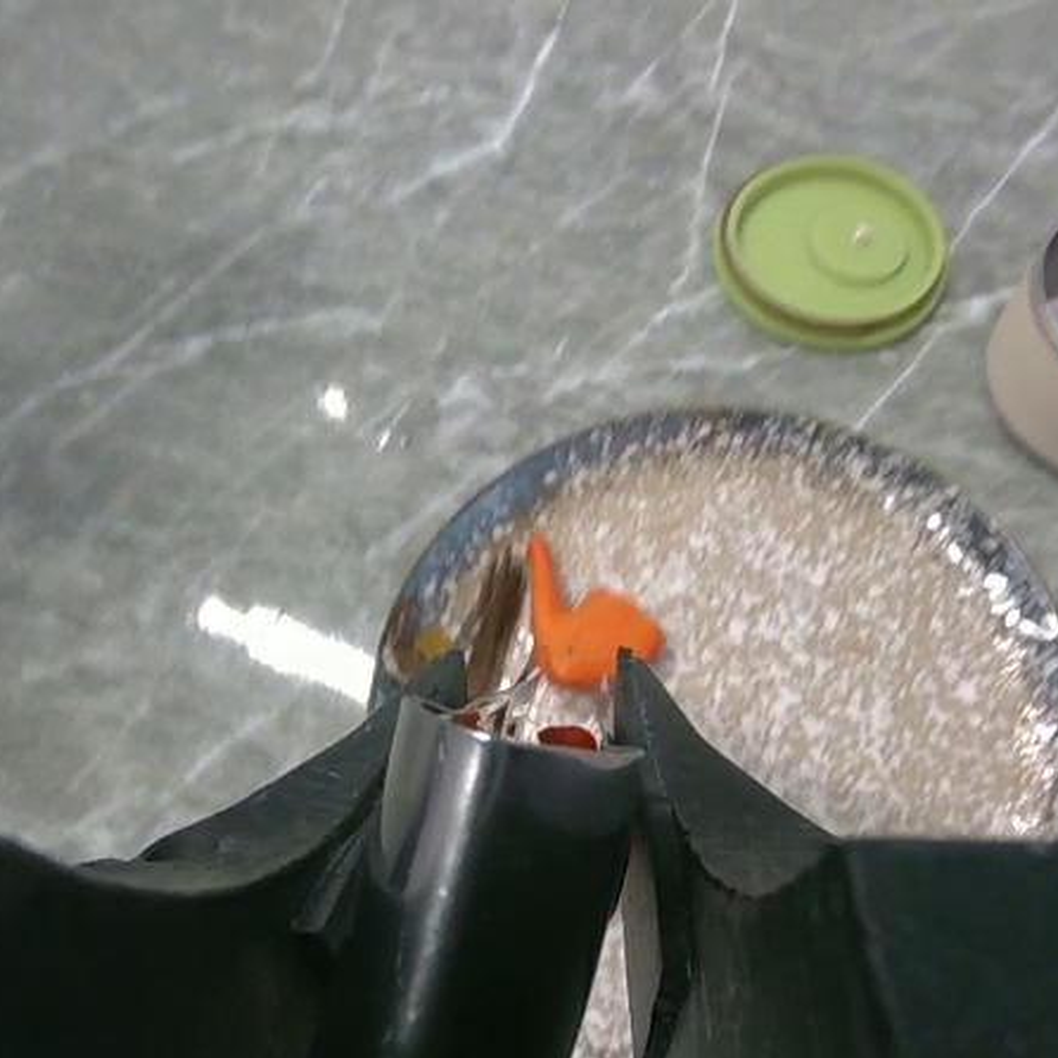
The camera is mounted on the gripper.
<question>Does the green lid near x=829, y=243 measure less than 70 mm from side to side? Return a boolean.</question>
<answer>False</answer>
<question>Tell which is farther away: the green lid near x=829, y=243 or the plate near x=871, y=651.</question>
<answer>Probably the green lid.</answer>
